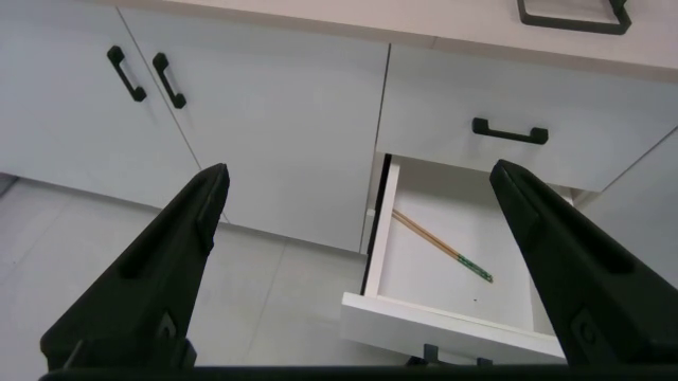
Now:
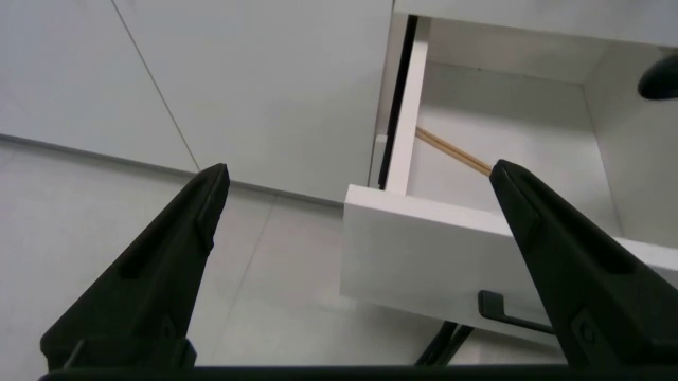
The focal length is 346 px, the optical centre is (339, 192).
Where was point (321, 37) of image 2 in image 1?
[326, 160]
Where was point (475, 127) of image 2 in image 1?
[437, 210]
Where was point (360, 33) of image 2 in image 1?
[353, 160]
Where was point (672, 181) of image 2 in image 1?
hidden
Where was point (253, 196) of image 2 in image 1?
[269, 236]
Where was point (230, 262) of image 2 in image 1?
[253, 294]
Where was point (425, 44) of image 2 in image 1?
[398, 168]
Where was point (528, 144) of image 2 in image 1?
[475, 224]
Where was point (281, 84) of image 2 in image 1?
[296, 180]
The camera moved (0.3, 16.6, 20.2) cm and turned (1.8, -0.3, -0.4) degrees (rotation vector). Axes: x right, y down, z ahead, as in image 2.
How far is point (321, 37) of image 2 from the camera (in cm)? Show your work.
Same point in image 1: (326, 160)
Lens distortion: small
With the camera's turn undone = (326, 160) rotated by (-1.8, 0.3, 0.4) degrees = (328, 171)
Parallax in y = 171 - 37 = 134 px
Pixels from centre = 171 - 192 = -21 px
Depth = (focal length * move down - pixels from centre * move ahead) / parallax = (346 * 16.6 - (-21) * 20.2) / 134 = (5743.6 - (-424.2)) / 134 = 6167.8 / 134 = 46.0 cm
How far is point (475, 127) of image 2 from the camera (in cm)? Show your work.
Same point in image 1: (437, 210)
Lens distortion: small
With the camera's turn undone = (437, 210) rotated by (-1.8, 0.3, 0.4) degrees = (439, 222)
Parallax in y = 222 - 127 = 95 px
Pixels from centre = 222 - 192 = 30 px
Depth = (focal length * move down - pixels from centre * move ahead) / parallax = (346 * 16.6 - 30 * 20.2) / 95 = (5743.6 - 606) / 95 = 5137.6 / 95 = 54.1 cm
